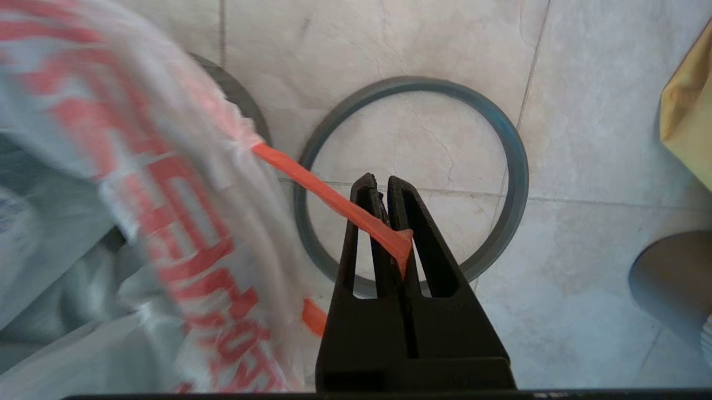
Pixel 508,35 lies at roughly 34 cm from the camera.
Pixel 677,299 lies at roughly 41 cm from the camera.
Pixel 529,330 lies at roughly 49 cm from the camera.
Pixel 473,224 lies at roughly 42 cm from the camera.
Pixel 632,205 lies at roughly 43 cm from the camera.
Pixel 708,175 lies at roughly 36 cm from the camera.
